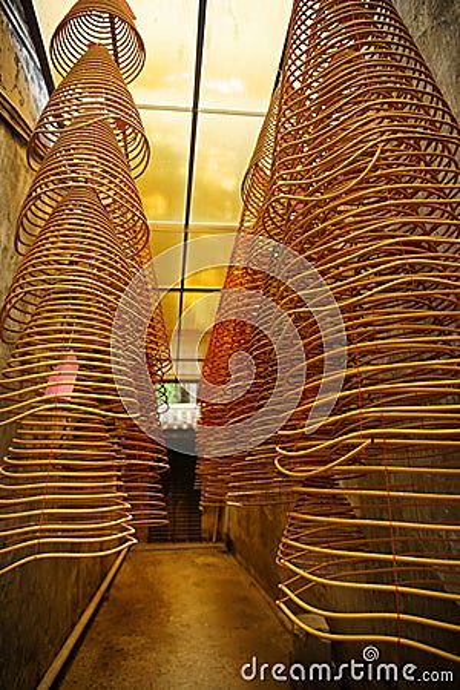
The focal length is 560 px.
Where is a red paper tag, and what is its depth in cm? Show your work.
Position in the image: (63, 377)
Edges: (55, 396), (72, 350)
Span in the image = √((72 − 55)² + (396 − 350)²) = 49 px
Physical span ≈ 16.5 cm
Depth = focal length × physical span ÷ span in the image = 560 × 16.5 ÷ 49 = 188.6 cm
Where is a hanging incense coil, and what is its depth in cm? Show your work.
Position in the image: (78, 169)
Edges: (36, 174), (138, 197)
Span in the image = √((138 − 36)² + (197 − 174)²) = 105 px
Physical span ≈ 43.8 cm
Depth = focal length × physical span ÷ span in the image = 560 × 43.8 ÷ 105 = 233.6 cm
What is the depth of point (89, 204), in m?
2.22
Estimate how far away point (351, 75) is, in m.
1.75
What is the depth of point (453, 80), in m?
2.34
